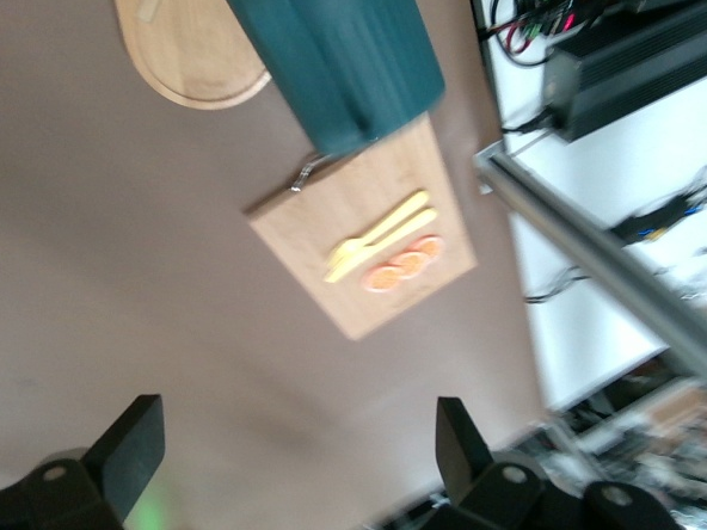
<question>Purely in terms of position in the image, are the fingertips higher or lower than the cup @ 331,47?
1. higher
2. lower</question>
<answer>2</answer>
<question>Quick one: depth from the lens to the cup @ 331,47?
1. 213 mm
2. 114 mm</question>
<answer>1</answer>
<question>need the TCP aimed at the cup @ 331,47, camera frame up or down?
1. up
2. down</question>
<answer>1</answer>
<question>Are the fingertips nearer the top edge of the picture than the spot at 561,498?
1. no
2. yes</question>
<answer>2</answer>
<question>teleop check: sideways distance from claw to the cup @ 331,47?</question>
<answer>Right: 11 mm.</answer>
